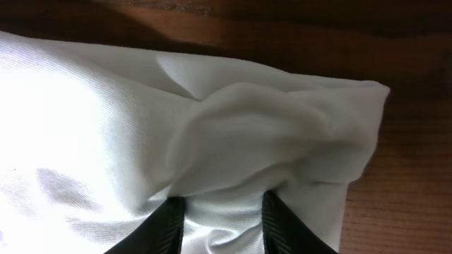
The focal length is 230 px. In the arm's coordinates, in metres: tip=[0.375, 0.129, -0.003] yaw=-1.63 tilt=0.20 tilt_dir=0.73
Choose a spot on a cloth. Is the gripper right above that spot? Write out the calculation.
Cloth: at (137, 126)
Where the gripper would land: (223, 208)
Error right in the picture ≈ -0.032 m
Error up in the picture ≈ 0.035 m
Picture right, in the arm's axes = (cos(yaw), sin(yaw)) = (cos(-1.63), sin(-1.63)) = (-0.059, -0.998)
Picture up, in the arm's axes = (-sin(yaw), cos(yaw)) = (0.998, -0.059)
Move = error right · picture right + error up · picture up = -0.032 · (-0.059, -0.998) + 0.035 · (0.998, -0.059) = (0.037, 0.030) m
Target = tip + move = (0.375, 0.129) + (0.037, 0.030) = (0.412, 0.159) m
Length of the move = √(0.037² + 0.030²) = 0.048 m
Lined up (within 0.02 m)? 0.048 ≥ 0.02, so no
